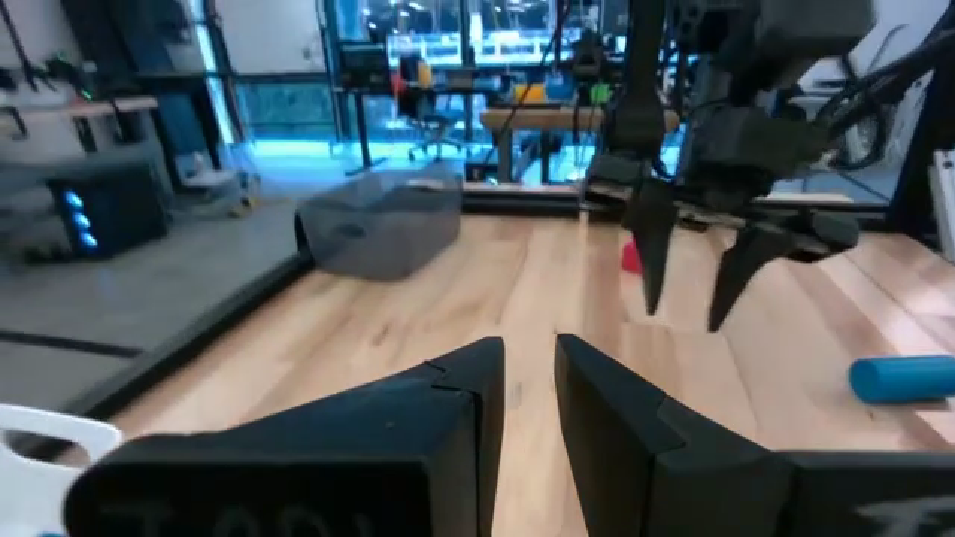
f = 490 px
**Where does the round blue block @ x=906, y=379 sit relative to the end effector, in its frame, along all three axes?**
right 283 mm; down 127 mm; forward 191 mm

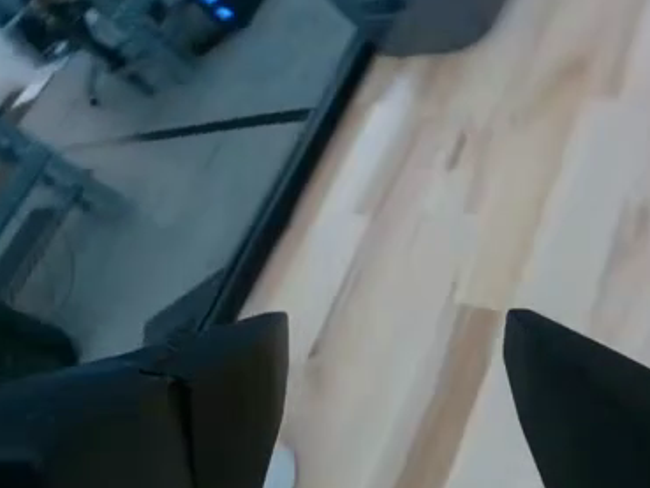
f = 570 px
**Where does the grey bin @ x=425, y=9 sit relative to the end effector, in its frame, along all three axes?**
right 54 mm; up 72 mm; forward 385 mm

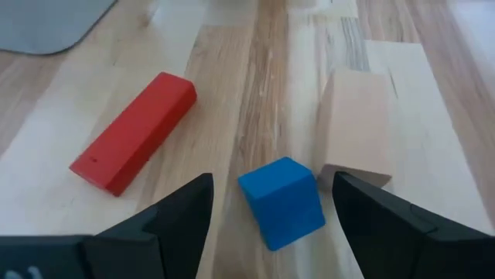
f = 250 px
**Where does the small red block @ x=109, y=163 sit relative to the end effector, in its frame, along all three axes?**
left 78 mm; up 5 mm; forward 10 mm

